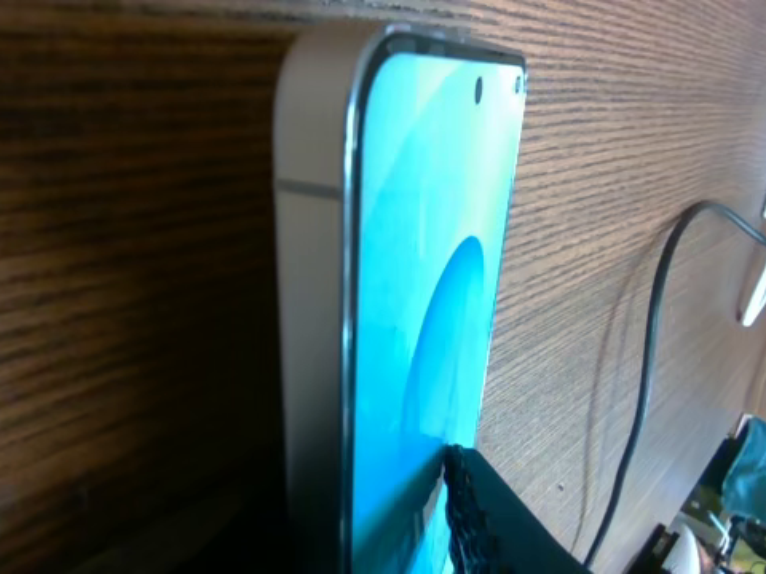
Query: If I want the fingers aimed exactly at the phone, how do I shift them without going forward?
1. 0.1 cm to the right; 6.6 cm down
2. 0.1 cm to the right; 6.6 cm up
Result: 2
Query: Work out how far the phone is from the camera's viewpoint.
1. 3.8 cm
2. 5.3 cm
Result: 2
